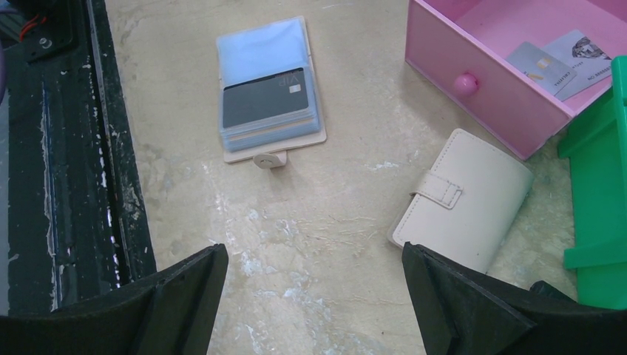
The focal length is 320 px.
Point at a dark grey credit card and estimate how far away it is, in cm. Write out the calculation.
Position in the image: (268, 96)
Endpoints: (222, 108), (305, 87)
Size in the image = √((305 − 222)² + (108 − 87)²) = 86 px
Actual size ≈ 8.5 cm
Depth = focal length × actual size ÷ size in the image = 320 × 8.5 ÷ 86 = 31.6 cm
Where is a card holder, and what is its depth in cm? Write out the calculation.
Position in the image: (469, 194)
Endpoints: (419, 181), (507, 231)
Size in the image = √((507 − 419)² + (231 − 181)²) = 101 px
Actual size ≈ 7.6 cm
Depth = focal length × actual size ÷ size in the image = 320 × 7.6 ÷ 101 = 24.1 cm
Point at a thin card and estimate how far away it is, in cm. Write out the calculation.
Position in the image: (531, 61)
Endpoints: (517, 48), (565, 84)
Size in the image = √((565 − 517)² + (84 − 48)²) = 60 px
Actual size ≈ 5.3 cm
Depth = focal length × actual size ÷ size in the image = 320 × 5.3 ÷ 60 = 28.3 cm
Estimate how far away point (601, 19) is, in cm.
29.6
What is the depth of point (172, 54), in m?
0.387
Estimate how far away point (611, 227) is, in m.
0.197
